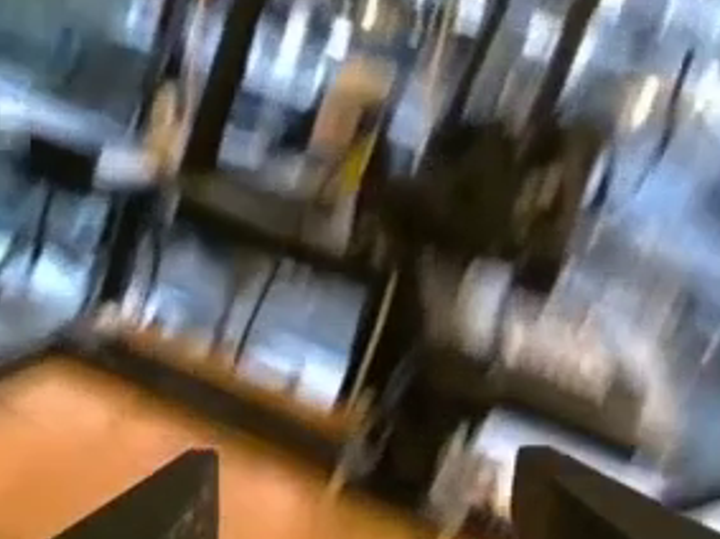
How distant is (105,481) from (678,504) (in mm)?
489

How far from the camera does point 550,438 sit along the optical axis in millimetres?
1054

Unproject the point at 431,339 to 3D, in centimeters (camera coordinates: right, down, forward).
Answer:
(6.1, 6.3, 73.9)

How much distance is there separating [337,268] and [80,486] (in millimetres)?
540

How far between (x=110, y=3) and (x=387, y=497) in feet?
10.284

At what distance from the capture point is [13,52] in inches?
135.41

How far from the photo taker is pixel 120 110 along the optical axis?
11.301ft

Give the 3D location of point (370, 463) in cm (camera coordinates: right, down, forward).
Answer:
(0.8, 18.3, 76.9)

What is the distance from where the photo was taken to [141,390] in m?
0.793

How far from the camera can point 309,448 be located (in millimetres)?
780

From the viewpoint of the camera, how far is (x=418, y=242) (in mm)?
602

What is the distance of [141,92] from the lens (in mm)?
3435

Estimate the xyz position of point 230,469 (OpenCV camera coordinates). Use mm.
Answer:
(-115, 176, 710)

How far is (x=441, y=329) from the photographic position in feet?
2.408

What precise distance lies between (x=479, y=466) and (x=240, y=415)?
0.772 feet

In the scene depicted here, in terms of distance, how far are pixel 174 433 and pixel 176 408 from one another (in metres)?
0.055

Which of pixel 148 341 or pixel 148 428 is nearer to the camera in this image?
pixel 148 428

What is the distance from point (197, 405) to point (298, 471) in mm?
121

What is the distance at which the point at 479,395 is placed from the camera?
0.728 meters
